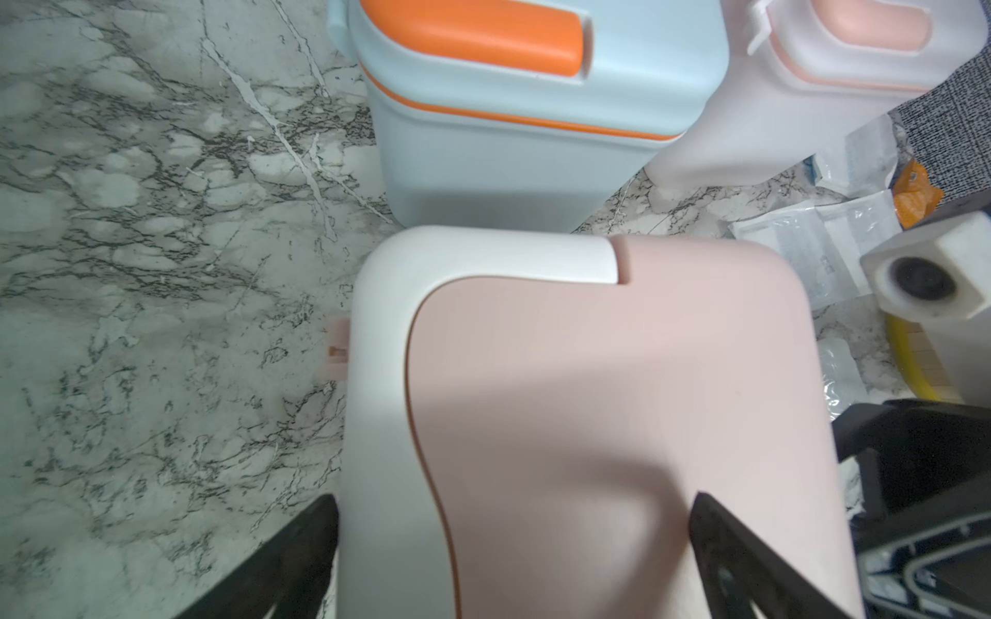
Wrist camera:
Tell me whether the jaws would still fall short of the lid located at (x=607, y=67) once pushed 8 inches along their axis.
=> No
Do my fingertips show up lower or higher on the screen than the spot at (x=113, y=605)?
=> Higher
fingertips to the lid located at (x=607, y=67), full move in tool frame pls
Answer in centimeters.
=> 4 centimeters to the right, 11 centimeters up, 8 centimeters forward
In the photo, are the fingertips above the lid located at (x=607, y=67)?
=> No
